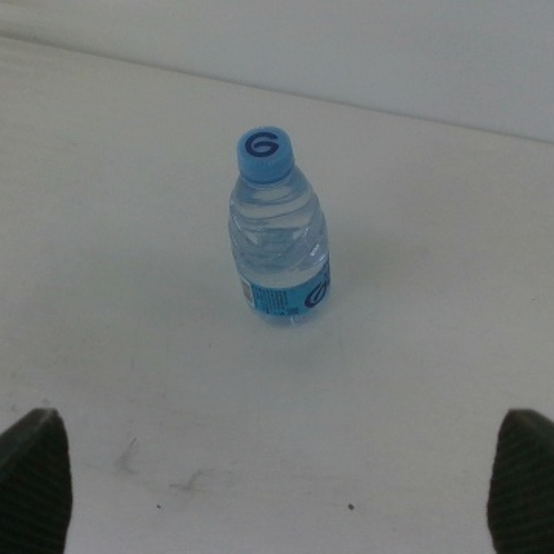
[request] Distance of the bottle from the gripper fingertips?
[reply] 0.30 meters
